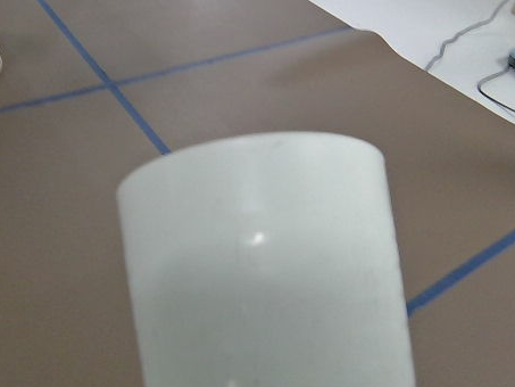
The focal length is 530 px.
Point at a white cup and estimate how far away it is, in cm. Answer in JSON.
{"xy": [260, 236], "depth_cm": 11.3}
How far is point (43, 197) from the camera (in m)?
0.472
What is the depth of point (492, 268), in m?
0.460
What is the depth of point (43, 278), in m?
0.405
